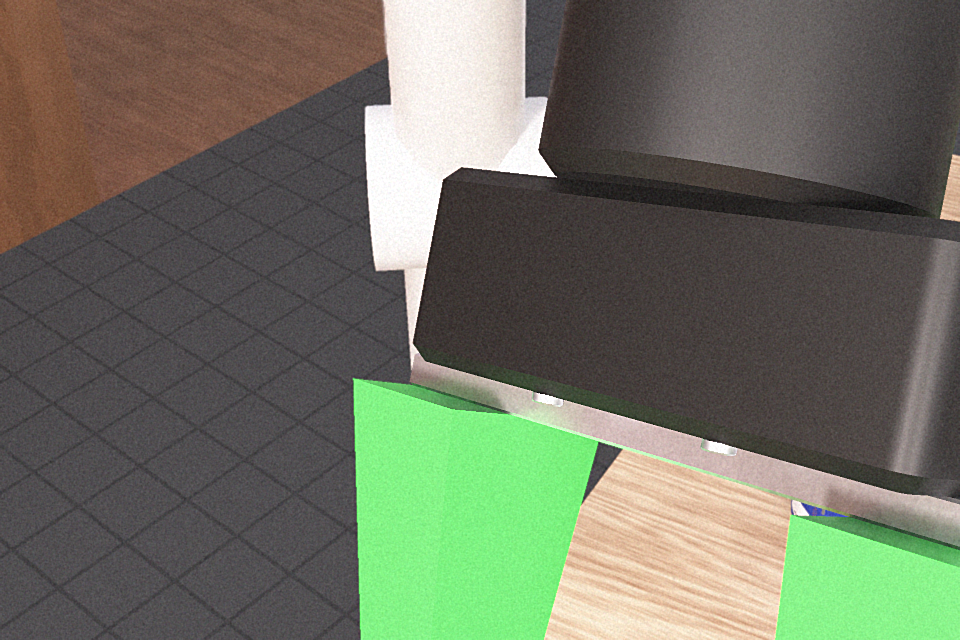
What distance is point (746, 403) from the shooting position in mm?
183

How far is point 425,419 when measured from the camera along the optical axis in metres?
0.232

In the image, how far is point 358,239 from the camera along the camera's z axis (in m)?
0.724

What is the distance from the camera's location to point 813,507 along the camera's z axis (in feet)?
1.733

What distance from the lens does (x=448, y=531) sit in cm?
23.0

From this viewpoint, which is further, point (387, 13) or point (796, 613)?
point (387, 13)

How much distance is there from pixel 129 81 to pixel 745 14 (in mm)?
2509

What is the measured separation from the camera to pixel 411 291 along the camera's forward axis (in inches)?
19.76

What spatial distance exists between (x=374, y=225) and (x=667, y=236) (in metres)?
0.273

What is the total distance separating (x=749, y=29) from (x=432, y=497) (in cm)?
9.2

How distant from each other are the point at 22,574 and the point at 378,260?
0.652 ft

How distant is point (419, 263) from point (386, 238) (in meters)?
0.019

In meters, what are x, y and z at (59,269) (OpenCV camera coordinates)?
(-0.211, -0.025, 0.709)

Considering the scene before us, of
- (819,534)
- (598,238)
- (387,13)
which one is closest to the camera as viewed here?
(819,534)

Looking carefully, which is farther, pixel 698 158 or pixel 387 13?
pixel 387 13

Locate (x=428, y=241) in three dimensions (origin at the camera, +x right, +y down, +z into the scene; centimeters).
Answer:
(-1.7, -2.6, 46.8)

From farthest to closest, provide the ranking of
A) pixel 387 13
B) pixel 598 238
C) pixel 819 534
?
pixel 387 13 → pixel 598 238 → pixel 819 534

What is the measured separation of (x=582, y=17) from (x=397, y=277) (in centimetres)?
50.1

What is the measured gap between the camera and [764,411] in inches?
7.13

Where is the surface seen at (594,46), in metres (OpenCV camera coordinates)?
(0.016, -0.038, 0.195)

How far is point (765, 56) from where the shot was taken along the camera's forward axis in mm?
182

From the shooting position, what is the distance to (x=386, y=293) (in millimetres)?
686
